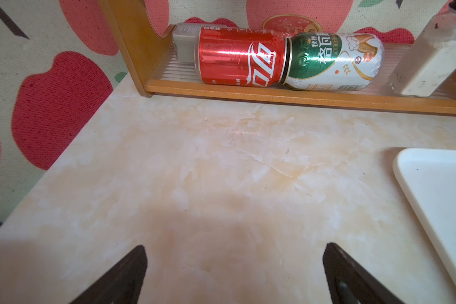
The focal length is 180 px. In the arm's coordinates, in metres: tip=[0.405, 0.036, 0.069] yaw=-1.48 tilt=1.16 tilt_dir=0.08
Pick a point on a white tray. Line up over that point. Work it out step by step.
White tray: at (434, 198)
Going straight down, the gripper lands at: (231, 269)
Gap right in the picture ≈ 0.206 m
Gap up in the picture ≈ 0.058 m
Picture right, in the arm's axes = (cos(yaw), sin(yaw)) = (cos(-1.48), sin(-1.48)) = (0.091, -0.996)
Picture up, in the arm's axes = (-sin(yaw), cos(yaw)) = (0.996, 0.091)
Move = gap right × picture right + gap up × picture up = 0.206 × (0.091, -0.996) + 0.058 × (0.996, 0.091) = (0.077, -0.200) m
Target = tip + move = (0.405, 0.036) + (0.077, -0.200) = (0.482, -0.164) m
Distance to move = √(0.077² + (-0.200)²) = 0.214 m
Lined up before moving (within 0.02 m)? 0.214 ≥ 0.02, so no
